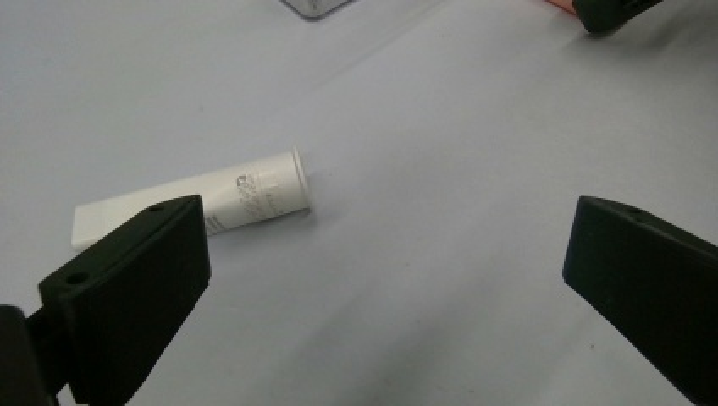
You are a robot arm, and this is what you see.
Q: Compute the depth of the white tube seen at (x=246, y=193) in camera coordinates. Answer in centimetres. Return JSON.
A: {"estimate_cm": 13.9}
Q: In this photo, does the spot at (x=193, y=144) lie less than 37 centimeters from the point the shot was taken from? Return JSON.
A: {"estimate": true}
Q: Which is closer to where the photo was taken from, the spot at (x=669, y=202) or the spot at (x=603, y=237)? Return JSON.
A: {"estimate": "spot at (x=603, y=237)"}
Q: Of the spot at (x=420, y=362) and the spot at (x=222, y=163), which one is farther from the camera? Return JSON.
A: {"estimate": "spot at (x=222, y=163)"}
Q: When you look at this photo, can you tell me which of the two, the spot at (x=161, y=364) or the spot at (x=564, y=175), is positioned farther away from the camera that took it? Return JSON.
A: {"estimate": "spot at (x=564, y=175)"}
